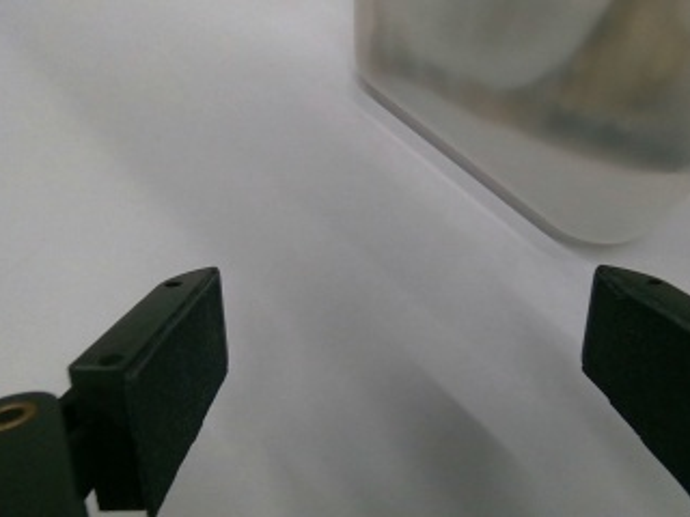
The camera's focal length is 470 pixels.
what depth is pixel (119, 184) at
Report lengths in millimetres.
159 millimetres
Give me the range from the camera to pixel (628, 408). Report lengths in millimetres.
76 millimetres
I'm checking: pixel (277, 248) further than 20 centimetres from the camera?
Nope
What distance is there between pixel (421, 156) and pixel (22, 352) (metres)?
0.141 metres
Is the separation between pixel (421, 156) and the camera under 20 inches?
Yep
